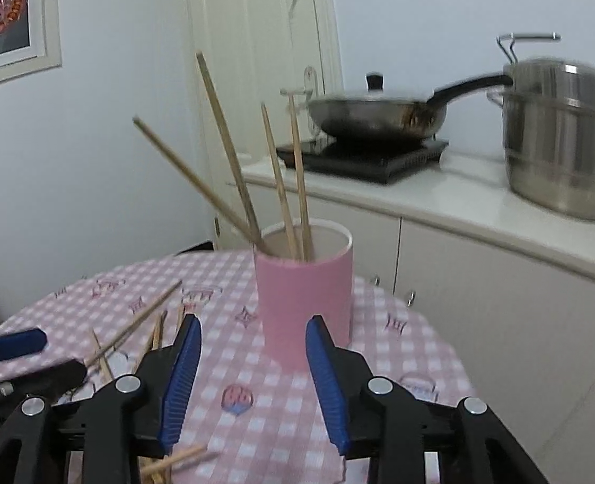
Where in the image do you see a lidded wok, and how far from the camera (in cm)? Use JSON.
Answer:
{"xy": [381, 111], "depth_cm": 55.1}

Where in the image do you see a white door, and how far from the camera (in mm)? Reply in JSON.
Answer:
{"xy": [253, 55], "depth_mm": 1182}

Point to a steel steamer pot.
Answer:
(566, 140)

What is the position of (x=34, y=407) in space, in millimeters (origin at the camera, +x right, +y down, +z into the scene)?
(-63, 42, 54)

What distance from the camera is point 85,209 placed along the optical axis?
4.462ft

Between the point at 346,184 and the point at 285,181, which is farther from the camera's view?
the point at 285,181

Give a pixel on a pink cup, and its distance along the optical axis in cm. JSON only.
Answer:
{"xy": [305, 297], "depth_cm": 23.9}

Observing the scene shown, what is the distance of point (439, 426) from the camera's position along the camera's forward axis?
0.07 metres

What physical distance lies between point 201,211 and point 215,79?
2.518ft

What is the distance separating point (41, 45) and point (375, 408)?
5.938 feet

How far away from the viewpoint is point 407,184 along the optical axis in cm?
54.6

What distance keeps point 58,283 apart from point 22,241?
11.67 inches

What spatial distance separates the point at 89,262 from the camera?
4.714 feet

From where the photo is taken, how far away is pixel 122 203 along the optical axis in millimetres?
1494

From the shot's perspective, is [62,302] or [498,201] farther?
[498,201]

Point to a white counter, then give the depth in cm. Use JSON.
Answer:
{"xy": [518, 225], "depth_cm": 36.9}

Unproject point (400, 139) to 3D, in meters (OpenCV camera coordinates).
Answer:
(0.205, -0.196, 0.598)

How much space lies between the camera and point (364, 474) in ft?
0.58

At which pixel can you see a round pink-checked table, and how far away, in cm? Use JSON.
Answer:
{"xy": [402, 337], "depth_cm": 30.1}

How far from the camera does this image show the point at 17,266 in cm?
115.5

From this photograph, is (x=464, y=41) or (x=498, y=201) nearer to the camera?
(x=498, y=201)

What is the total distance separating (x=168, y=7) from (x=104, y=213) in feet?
3.83

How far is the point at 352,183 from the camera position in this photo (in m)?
0.56
